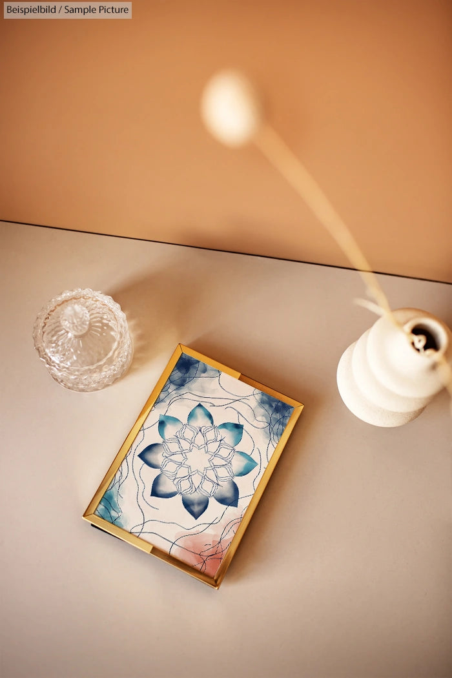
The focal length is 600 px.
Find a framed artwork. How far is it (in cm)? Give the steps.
Location: (195, 465)
Opposite edges: (150, 551), (242, 374)
Size in the image = √((242 - 150)² + (551 - 374)²) = 199 px
Actual size ≈ 16.8 cm
Distance = focal length × actual size / size in the image = 600 × 16.8 / 199 = 50.7 cm
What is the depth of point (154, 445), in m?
0.52
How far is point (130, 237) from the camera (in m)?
0.60
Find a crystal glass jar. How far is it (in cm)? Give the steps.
Location: (83, 339)
Opposite edges: (57, 296), (109, 384)
Size in the image = √((109 - 57)² + (384 - 296)²) = 102 px
Actual size ≈ 9.0 cm
Distance = focal length × actual size / size in the image = 600 × 9.0 / 102 = 52.9 cm
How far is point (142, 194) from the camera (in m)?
0.55
